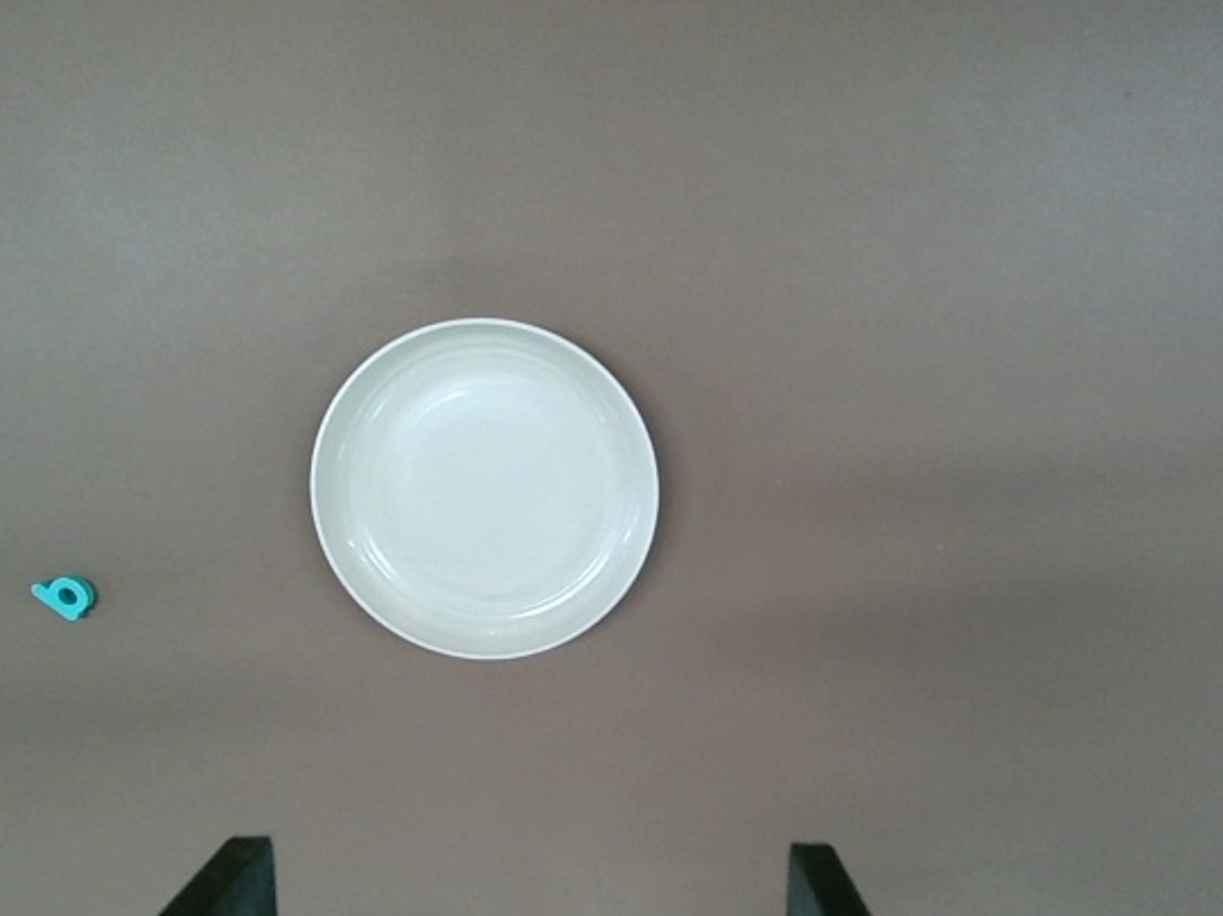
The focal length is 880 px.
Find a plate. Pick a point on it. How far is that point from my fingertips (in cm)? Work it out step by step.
Where the fingertips would meet: pixel (539, 862), depth: about 16.4 cm
Plate: pixel (484, 463), depth: about 51.6 cm
Forward = object depth - fingertip depth = 51.6 - 16.4 = 35.2 cm
Right of the fingertips: about -5.6 cm
Down from the fingertips: about -10.8 cm
Total distance = sqrt(forward^2 + right^2 + down^2) = sqrt(35.2^2 + (-5.6)^2 + (-10.8)^2) = 37.2 cm
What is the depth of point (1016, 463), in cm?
52.0
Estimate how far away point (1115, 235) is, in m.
0.487
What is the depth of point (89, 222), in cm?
48.5
